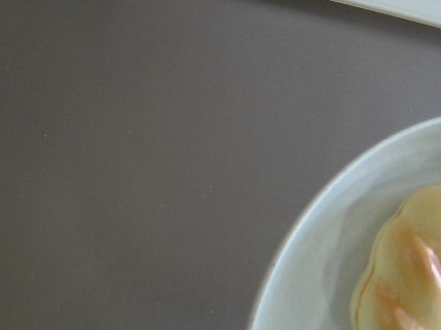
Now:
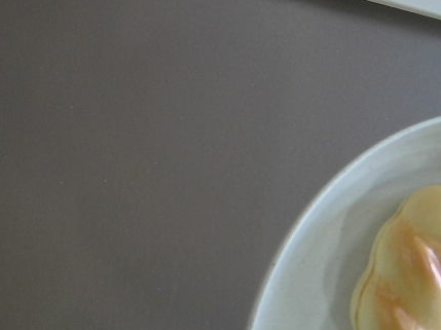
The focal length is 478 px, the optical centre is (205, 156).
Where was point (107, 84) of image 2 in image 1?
[165, 110]
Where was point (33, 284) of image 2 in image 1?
[96, 305]
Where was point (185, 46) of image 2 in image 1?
[240, 71]
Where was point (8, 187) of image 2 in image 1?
[72, 212]
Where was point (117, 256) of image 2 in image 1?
[175, 278]
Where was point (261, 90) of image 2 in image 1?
[314, 114]
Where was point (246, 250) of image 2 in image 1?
hidden
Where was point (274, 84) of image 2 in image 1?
[327, 108]
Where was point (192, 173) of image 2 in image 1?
[247, 196]
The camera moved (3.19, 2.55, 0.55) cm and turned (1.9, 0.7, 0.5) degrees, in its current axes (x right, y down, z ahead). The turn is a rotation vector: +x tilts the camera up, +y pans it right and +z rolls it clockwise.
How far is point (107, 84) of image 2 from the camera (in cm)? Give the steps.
Match in image 1: (165, 110)
Lens distortion: small
With the camera's turn undone = (165, 110) rotated by (-1.9, -0.7, -0.5) degrees = (159, 126)
Parallax in x = 159 - 107 = 52 px
Pixels from centre = 159 - 205 = -46 px
Depth = (focal length · move right - pixels from centre · move ahead) / parallax = (478 · 3.19 - (-46) · 0.55) / 52 = (1524.82 - (-25.3)) / 52 = 1550.12 / 52 = 29.8 cm
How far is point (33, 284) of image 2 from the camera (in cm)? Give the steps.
Match in image 1: (96, 305)
Lens distortion: small
With the camera's turn undone = (96, 305) rotated by (-1.9, -0.7, -0.5) degrees = (90, 324)
Parallax in x = 90 - 33 = 57 px
Pixels from centre = 90 - 205 = -115 px
Depth = (focal length · move right - pixels from centre · move ahead) / parallax = (478 · 3.19 - (-115) · 0.55) / 57 = (1524.82 - (-63.25)) / 57 = 1588.07 / 57 = 27.9 cm
